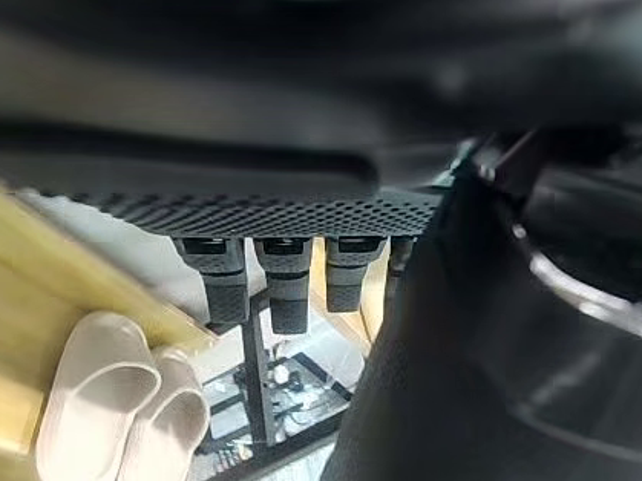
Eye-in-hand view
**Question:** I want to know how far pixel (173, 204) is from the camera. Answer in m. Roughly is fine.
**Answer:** Estimated at 0.08 m.

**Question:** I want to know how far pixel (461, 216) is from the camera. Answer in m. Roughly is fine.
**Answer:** Estimated at 0.06 m.

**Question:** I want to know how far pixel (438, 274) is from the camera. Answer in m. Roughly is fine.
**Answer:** Estimated at 0.07 m.

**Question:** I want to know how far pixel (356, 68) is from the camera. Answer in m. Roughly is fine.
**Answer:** Estimated at 0.05 m.

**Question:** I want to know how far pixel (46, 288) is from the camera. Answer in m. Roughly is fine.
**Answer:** Estimated at 0.56 m.

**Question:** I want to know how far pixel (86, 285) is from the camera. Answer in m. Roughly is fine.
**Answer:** Estimated at 0.57 m.

